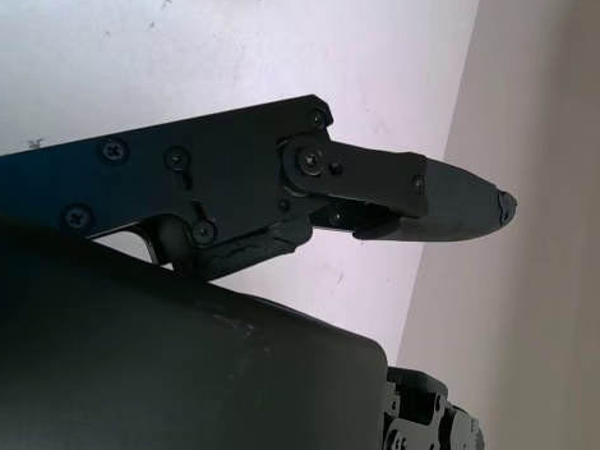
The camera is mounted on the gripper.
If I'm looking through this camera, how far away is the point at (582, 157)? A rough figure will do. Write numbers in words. sixty-four centimetres
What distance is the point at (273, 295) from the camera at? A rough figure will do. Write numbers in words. thirty-three centimetres
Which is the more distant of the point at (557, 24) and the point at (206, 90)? the point at (557, 24)
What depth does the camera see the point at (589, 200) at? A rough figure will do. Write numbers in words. sixty-three centimetres
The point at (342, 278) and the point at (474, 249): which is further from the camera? the point at (474, 249)
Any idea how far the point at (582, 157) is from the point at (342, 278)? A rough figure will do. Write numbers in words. forty-four centimetres
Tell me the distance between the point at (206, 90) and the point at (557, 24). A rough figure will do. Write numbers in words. sixty-four centimetres
